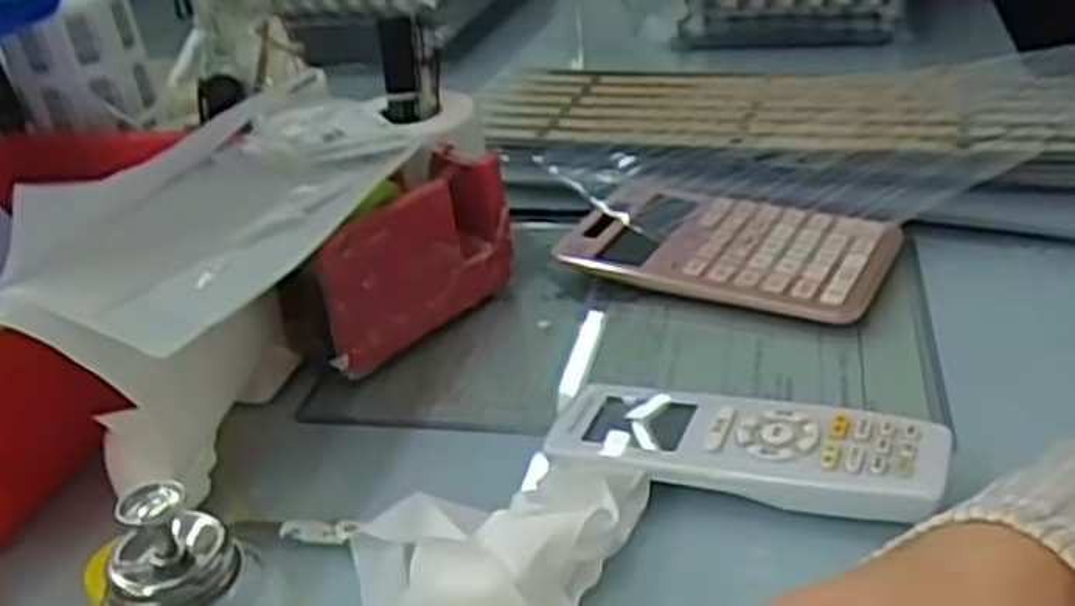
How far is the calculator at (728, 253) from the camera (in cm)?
59.8
